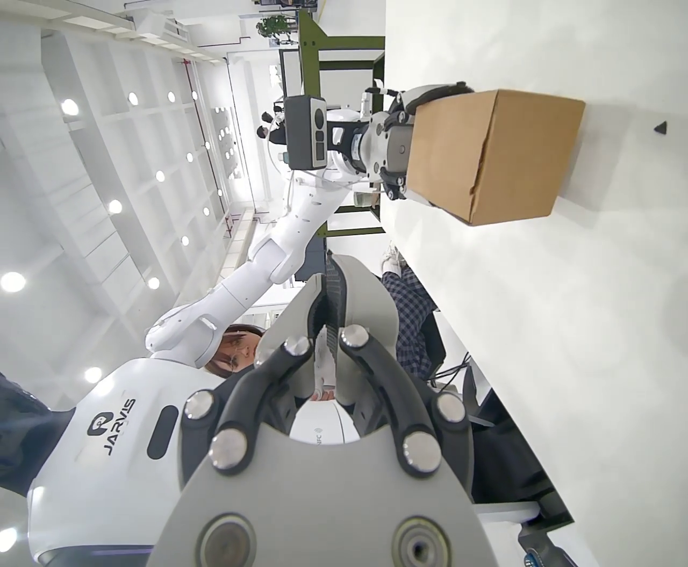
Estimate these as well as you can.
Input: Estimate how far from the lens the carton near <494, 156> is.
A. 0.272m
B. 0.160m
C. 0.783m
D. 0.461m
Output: B
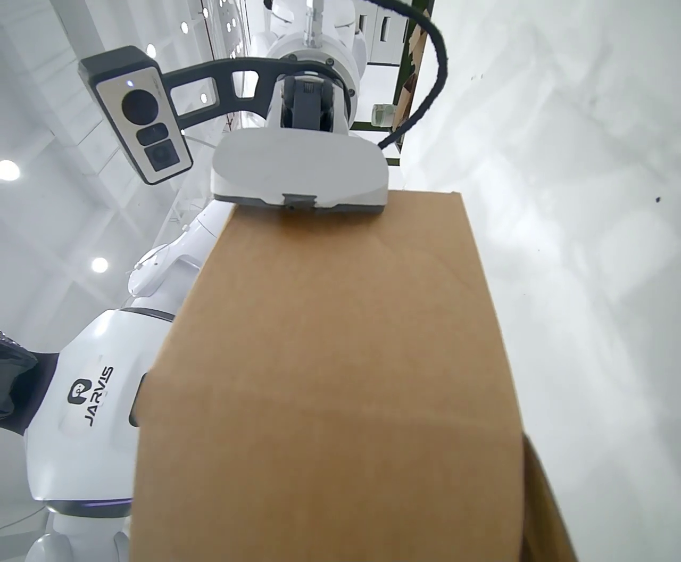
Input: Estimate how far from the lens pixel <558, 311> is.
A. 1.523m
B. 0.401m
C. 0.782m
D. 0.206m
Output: D
